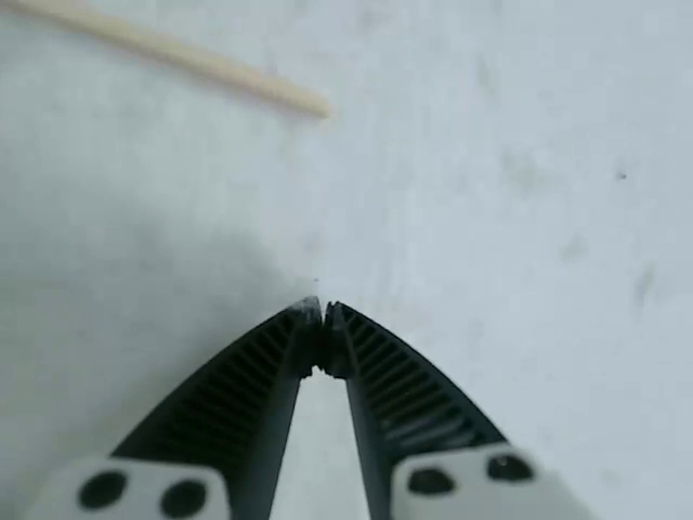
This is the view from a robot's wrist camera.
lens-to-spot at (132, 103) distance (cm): 13.8
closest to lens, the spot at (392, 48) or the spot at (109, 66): spot at (109, 66)
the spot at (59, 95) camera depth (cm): 13.2
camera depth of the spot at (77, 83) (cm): 13.4
